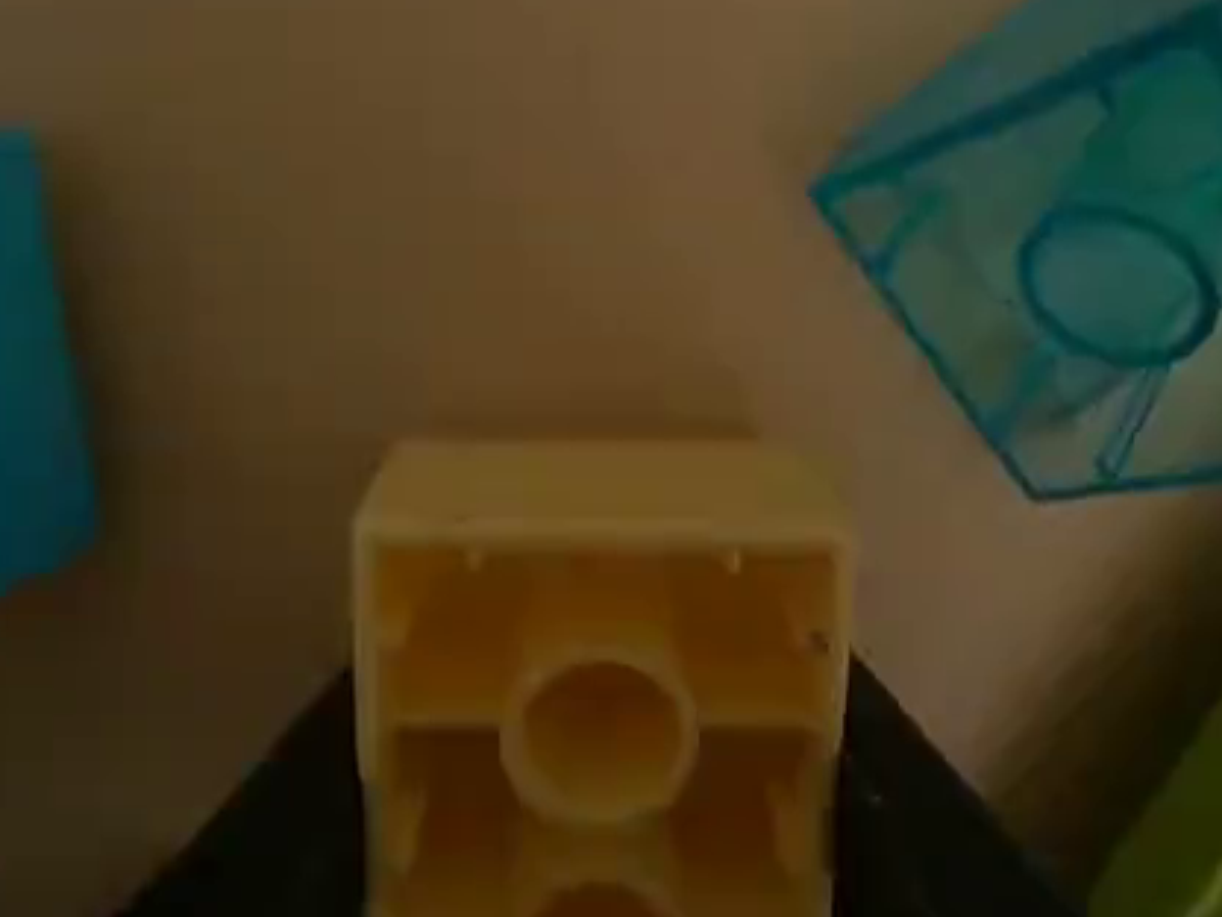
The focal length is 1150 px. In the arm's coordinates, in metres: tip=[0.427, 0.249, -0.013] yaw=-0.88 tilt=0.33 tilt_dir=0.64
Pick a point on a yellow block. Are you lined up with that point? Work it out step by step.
Yellow block: pixel (600, 715)
Going straight down, the gripper lands at: (600, 718)
Error right in the picture ~ -0.001 m
Error up in the picture ~ 0.010 m
Picture right, in the arm's axes = (cos(yaw), sin(yaw)) = (cos(-0.88), sin(-0.88)) = (0.637, -0.771)
Picture up, in the arm's axes = (-sin(yaw), cos(yaw)) = (0.771, 0.637)
Move = error right * picture right + error up * picture up = -0.001 * (0.637, -0.771) + 0.010 * (0.771, 0.637) = (0.007, 0.007) m
Goal = tip + move = (0.427, 0.249) + (0.007, 0.007) = (0.434, 0.256) m
Length of the move = sqrt(0.007**2 + 0.007**2) = 0.010 m
Lined up (within 0.02 m)? 0.010 < 0.02, so yes
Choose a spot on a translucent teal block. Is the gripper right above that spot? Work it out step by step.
Translucent teal block: pixel (1188, 216)
Going straight down, the gripper lands at: (600, 718)
Error right in the picture ~ 0.039 m
Error up in the picture ~ 0.041 m
Picture right, in the arm's axes = (cos(yaw), sin(yaw)) = (cos(-0.88), sin(-0.88)) = (0.637, -0.771)
Picture up, in the arm's axes = (-sin(yaw), cos(yaw)) = (0.771, 0.637)
Move = error right * picture right + error up * picture up = 0.039 * (0.637, -0.771) + 0.041 * (0.771, 0.637) = (0.056, -0.004) m
Goal = tip + move = (0.427, 0.249) + (0.056, -0.004) = (0.483, 0.245) m
Length of the move = sqrt(0.056**2 + (-0.004)**2) = 0.056 m
Lined up (within 0.02 m)? 0.056 >= 0.02, so no
